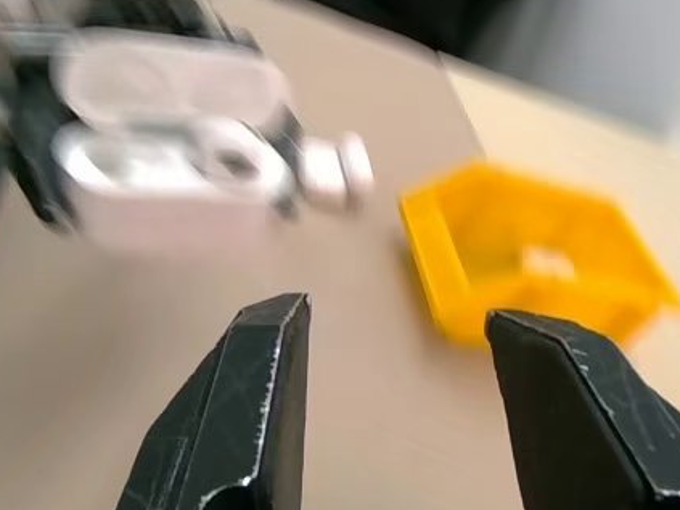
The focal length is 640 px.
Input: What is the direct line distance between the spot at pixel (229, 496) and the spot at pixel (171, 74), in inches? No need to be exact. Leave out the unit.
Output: 5
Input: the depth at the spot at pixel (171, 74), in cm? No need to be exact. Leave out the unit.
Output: 15
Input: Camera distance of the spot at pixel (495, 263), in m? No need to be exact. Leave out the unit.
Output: 0.48
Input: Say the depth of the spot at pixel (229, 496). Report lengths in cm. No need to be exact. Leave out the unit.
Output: 6
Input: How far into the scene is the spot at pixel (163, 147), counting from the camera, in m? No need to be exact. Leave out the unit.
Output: 0.15
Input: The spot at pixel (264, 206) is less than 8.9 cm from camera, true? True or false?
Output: false
